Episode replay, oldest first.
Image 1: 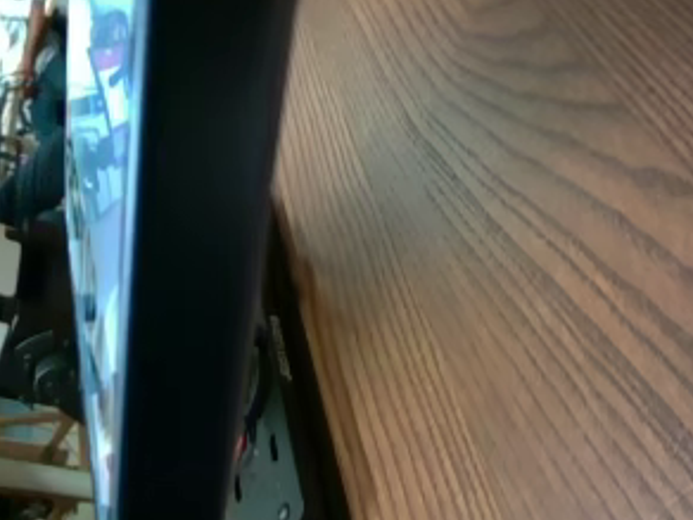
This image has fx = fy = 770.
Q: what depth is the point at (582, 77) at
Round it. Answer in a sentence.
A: The point at (582, 77) has a depth from the camera of 13in.
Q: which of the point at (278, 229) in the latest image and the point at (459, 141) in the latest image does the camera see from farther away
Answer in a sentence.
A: Between the point at (278, 229) in the latest image and the point at (459, 141) in the latest image, the greater distance from the camera belongs to the point at (278, 229) in the latest image.
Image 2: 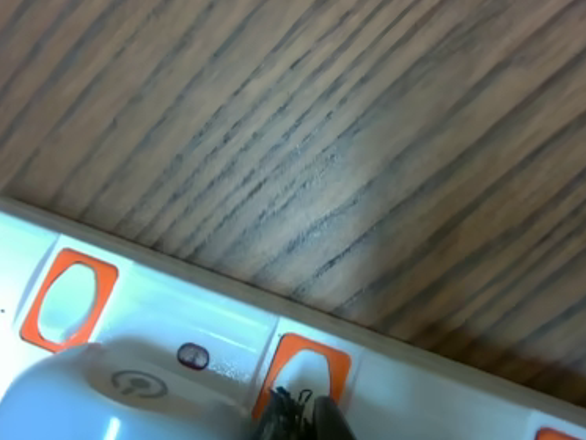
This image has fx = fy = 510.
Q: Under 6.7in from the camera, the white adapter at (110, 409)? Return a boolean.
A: true
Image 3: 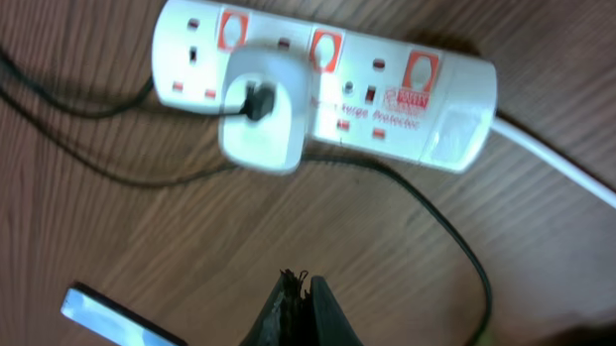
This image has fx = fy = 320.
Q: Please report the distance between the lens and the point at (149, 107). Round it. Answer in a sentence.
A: The picture puts the point at (149, 107) at a depth of 10in.
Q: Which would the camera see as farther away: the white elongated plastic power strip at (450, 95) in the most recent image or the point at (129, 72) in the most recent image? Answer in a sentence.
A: Seen from the camera, of the white elongated plastic power strip at (450, 95) in the most recent image and the point at (129, 72) in the most recent image the further one is the point at (129, 72) in the most recent image.
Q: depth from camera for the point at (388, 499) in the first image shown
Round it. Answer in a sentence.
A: The depth at the point at (388, 499) in the first image shown is 14in.
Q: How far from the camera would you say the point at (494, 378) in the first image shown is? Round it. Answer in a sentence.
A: By my estimate, the point at (494, 378) in the first image shown is 12in from the camera.
